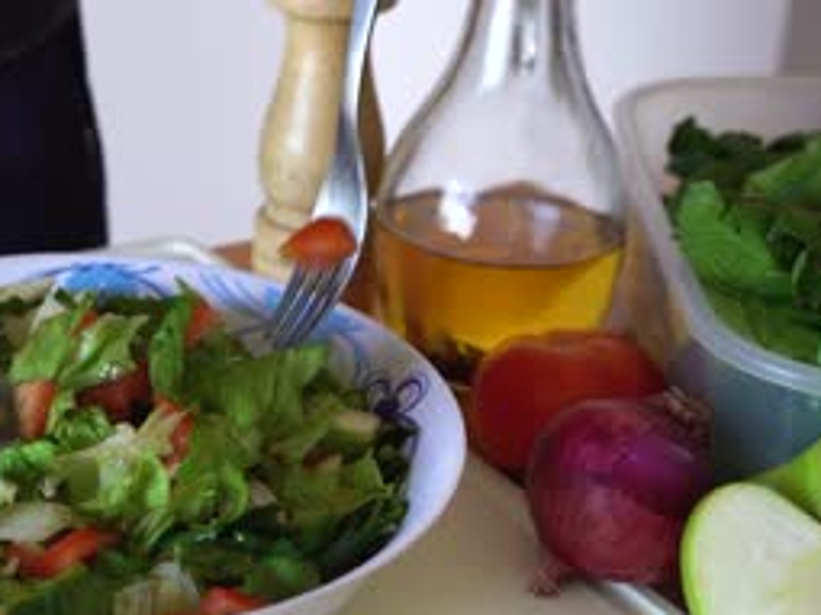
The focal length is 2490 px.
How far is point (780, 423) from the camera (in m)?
0.765
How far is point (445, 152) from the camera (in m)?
0.904
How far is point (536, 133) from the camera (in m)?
0.898
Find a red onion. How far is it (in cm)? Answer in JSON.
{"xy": [619, 487], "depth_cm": 74.8}
